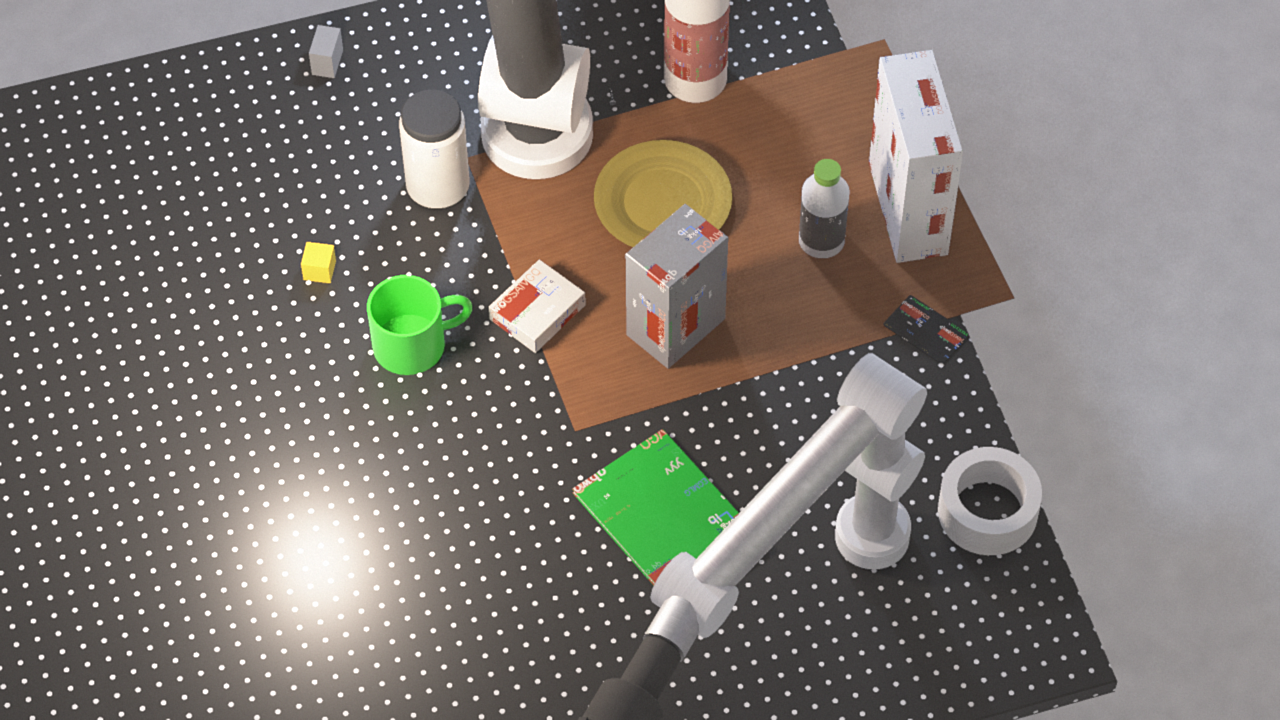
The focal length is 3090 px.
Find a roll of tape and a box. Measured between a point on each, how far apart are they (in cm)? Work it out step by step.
Roll of tape: pixel (999, 473), depth ~ 342.9 cm
Box: pixel (915, 155), depth ~ 343.6 cm
Gap across the image ~ 36.5 cm
Depth gap = 343.6 - 342.9 = 0.7 cm
Total distance = sqrt(gap across the image**2 + depth gap**2) = sqrt(36.5**2 + 0.7**2) = 36.5 cm
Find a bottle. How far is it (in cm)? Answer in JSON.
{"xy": [824, 211], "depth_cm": 353.1}
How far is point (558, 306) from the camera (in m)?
3.54
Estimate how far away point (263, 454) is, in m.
3.47
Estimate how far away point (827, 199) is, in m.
3.52
